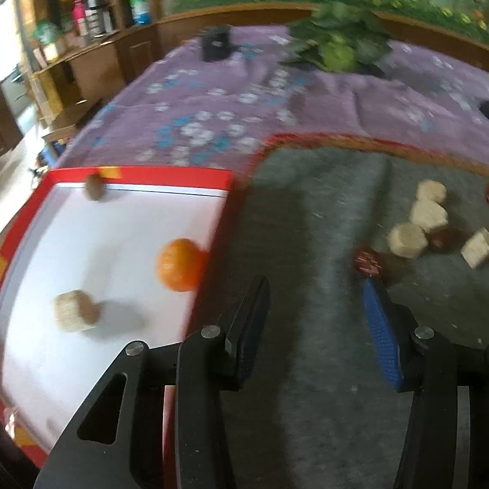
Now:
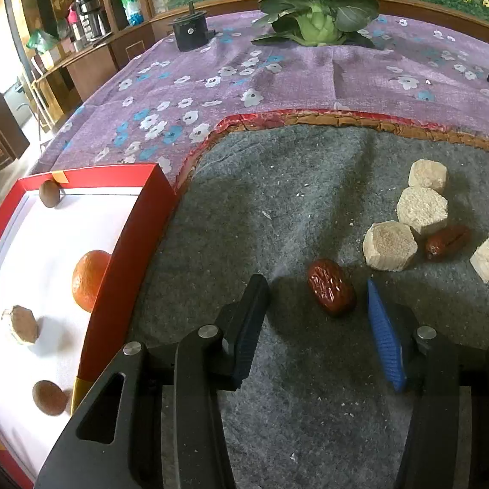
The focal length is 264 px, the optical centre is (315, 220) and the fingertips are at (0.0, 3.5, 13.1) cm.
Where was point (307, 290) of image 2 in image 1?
[354, 269]
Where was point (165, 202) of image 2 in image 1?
[235, 203]
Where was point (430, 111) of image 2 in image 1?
[432, 140]
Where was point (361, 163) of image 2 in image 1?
[384, 181]
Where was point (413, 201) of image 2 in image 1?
[422, 210]
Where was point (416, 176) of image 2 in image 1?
[423, 192]
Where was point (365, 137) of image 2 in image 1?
[385, 161]
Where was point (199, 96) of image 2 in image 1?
[237, 111]
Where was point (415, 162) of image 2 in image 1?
[422, 182]
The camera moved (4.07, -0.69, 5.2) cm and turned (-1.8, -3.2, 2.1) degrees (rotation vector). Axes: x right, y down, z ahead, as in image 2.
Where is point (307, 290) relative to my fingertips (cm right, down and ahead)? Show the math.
In image 1: (354, 269)
Lens distortion: small
Corrected for the turn = (354, 269) rotated by (1.8, 3.2, -2.1) degrees = (371, 259)
Disparity in x = 371 - 307 = 64 px
Pixels from centre = 371 - 315 = 56 px
Depth = (focal length * move right - pixels from centre * move ahead) / disparity = (264 * 4.07 - 56 * 5.2) / 64 = (1074.48 - 291.2) / 64 = 783.28 / 64 = 12.2 cm
Right of the camera = (x - centre x) * depth / focal length = (307 - 315) * 12.2 / 264 = -0.4 cm
Down from the camera = (y - centre y) * depth / focal length = (290 - 220) * 12.2 / 264 = 3.2 cm
Offset = (right, down, depth) - fingertips = (-0.4, 3.2, 12.2) - (0.0, 3.5, 13.1) = (-0.4, -0.3, -0.9) cm
Between the fingers? yes
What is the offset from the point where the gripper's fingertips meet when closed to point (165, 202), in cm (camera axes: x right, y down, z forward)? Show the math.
In image 1: (235, 203)
Lens distortion: too large to triangulate
Estimated depth: about 13.9 cm
Right of the camera: about -9.0 cm
Down from the camera: about -1.1 cm
Offset = (right, down, depth) - fingertips = (-9.0, -1.1, 13.9) - (0.0, 3.5, 13.1) = (-9.0, -4.6, 0.8) cm
Between the fingers? no
